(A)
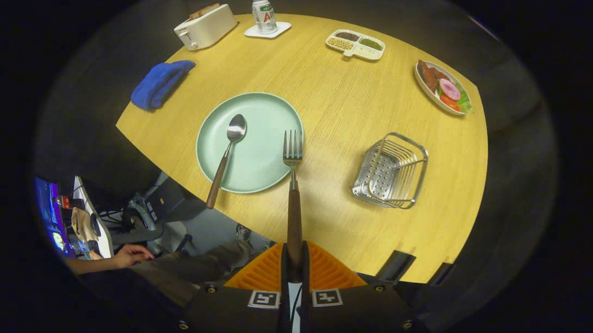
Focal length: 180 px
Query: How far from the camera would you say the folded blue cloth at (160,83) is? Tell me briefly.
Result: It's 323 mm away.
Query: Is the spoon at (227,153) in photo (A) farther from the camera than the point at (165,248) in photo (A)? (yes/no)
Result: No.
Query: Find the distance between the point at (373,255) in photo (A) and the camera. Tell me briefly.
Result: That's 262 mm.
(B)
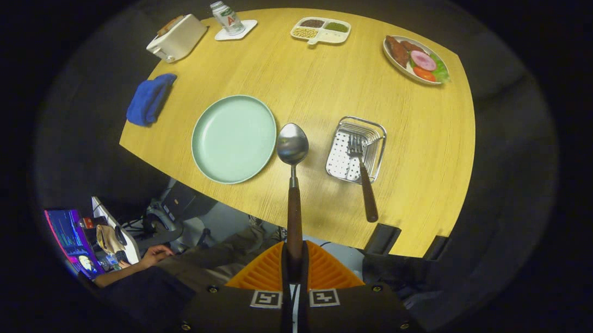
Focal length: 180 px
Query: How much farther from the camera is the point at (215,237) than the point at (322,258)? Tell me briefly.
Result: 1127 mm more distance.
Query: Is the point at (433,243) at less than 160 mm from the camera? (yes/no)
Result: No.
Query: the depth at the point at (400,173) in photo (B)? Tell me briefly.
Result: Roughly 314 mm.
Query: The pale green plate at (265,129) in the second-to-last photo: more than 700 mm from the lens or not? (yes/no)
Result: No.
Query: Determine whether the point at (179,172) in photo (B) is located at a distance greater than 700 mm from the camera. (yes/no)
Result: No.
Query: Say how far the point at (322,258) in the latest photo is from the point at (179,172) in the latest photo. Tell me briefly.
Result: Just about 435 mm.
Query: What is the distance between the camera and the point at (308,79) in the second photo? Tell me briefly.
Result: It's 364 mm away.
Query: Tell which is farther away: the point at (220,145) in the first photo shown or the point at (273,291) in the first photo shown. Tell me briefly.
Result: The point at (220,145) in the first photo shown, I'd say.
